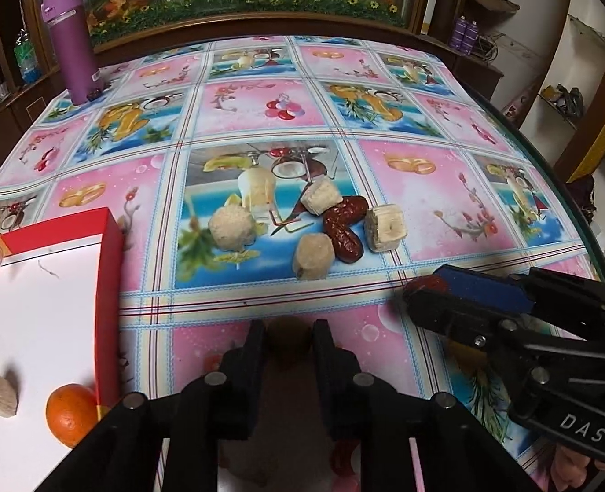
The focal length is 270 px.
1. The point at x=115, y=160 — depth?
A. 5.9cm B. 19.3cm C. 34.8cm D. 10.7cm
B
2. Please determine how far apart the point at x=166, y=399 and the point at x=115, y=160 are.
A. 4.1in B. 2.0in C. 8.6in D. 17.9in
C
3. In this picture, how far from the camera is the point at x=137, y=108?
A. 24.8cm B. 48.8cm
A
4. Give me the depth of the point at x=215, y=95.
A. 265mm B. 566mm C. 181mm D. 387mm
A
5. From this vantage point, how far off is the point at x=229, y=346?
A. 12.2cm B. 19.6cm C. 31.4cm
A
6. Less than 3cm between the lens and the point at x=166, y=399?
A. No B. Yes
A
